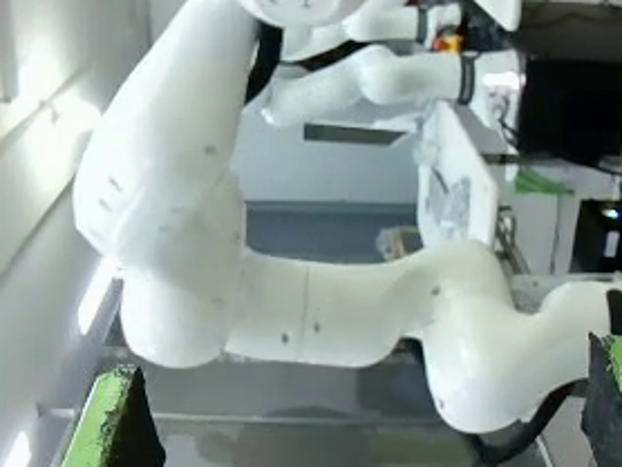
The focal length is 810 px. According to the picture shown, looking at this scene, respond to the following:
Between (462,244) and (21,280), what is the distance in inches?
110.73

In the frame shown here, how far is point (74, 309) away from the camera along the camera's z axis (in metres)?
3.879

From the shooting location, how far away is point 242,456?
12.308ft

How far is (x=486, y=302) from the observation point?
0.847 m

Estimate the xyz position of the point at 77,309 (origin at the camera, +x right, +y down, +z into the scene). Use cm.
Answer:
(-115.6, 38.3, 391.3)

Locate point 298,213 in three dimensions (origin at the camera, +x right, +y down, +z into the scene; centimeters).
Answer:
(-8.2, -13.2, 536.9)

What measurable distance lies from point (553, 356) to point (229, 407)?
336.2cm

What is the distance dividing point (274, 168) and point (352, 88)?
3310 millimetres

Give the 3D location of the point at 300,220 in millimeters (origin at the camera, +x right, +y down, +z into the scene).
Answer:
(-66, -87, 5317)

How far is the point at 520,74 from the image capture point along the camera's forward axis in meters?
1.807

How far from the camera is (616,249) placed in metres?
2.049

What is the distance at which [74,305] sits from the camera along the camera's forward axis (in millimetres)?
3878

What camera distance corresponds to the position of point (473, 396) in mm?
779

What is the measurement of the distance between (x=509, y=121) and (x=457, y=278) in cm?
108.0

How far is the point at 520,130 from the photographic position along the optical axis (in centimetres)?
185.8

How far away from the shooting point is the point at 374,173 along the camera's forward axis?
5.206 meters

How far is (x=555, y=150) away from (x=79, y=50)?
270.4 cm
